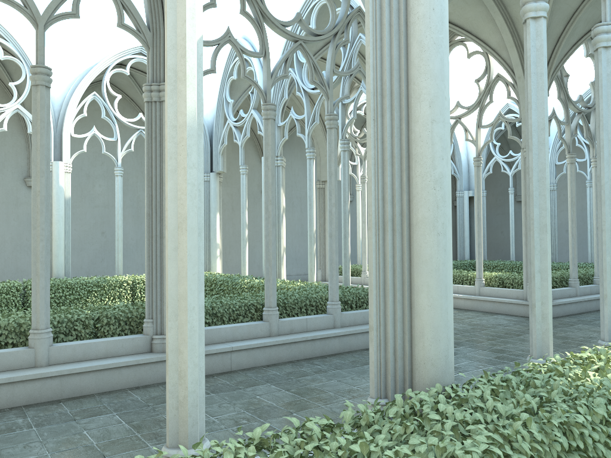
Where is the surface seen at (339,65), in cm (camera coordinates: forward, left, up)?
(1672, -107, 516)

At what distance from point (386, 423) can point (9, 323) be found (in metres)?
5.66

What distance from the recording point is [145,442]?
4909 millimetres

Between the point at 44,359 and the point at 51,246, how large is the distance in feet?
28.4

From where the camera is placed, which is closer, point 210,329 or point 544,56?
point 544,56

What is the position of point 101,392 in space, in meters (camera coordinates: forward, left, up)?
(6.57, 2.54, -2.03)

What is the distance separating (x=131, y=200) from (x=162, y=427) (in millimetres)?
15639

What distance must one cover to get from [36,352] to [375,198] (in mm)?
5008

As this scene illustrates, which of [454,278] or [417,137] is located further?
[454,278]

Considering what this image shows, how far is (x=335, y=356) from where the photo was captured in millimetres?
8502

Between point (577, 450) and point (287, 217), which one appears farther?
point (287, 217)

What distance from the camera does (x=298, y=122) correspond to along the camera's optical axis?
13.0 metres

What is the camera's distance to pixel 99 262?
19.1m

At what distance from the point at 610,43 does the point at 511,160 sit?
60.3 feet

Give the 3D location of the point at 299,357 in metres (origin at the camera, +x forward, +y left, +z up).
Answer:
(8.29, 0.10, -2.01)

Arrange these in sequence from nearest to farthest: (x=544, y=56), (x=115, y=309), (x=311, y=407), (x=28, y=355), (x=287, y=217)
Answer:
(x=544, y=56)
(x=311, y=407)
(x=28, y=355)
(x=115, y=309)
(x=287, y=217)

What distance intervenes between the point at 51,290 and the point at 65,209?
94.1 inches

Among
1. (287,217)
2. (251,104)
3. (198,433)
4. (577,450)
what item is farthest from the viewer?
(287,217)

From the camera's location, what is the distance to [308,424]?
266 centimetres

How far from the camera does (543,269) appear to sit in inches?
183

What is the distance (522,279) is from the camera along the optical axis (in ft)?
44.5

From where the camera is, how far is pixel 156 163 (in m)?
7.35

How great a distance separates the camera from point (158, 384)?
6.90m
